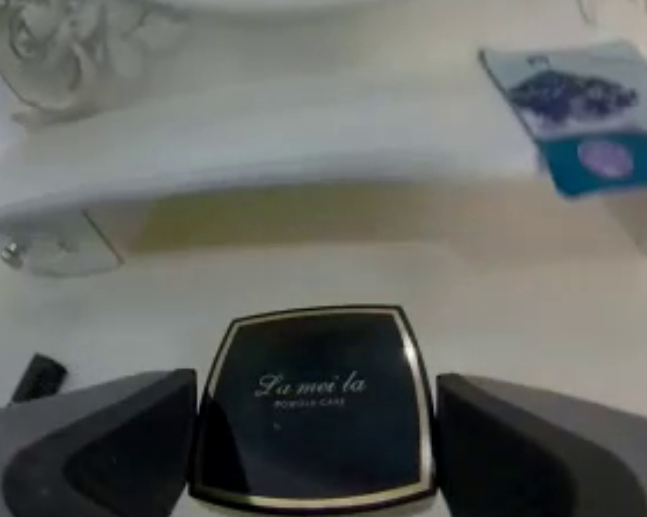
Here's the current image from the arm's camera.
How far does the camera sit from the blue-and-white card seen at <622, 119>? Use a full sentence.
The blue-and-white card seen at <622, 119> appears at a camera distance of 5.1 inches.
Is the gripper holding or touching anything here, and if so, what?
The gripper has a dark, gold-trimmed powder case between its jaws.
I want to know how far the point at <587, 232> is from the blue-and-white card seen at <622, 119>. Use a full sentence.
The real-world distance between the point at <587, 232> and the blue-and-white card seen at <622, 119> is approximately 4.0 inches.
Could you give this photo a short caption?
Gripper at work over a white surface
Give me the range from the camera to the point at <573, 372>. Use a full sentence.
The z-distance from the camera to the point at <573, 372> is 6.3 inches.
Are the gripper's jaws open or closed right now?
Open, with the jaws apart
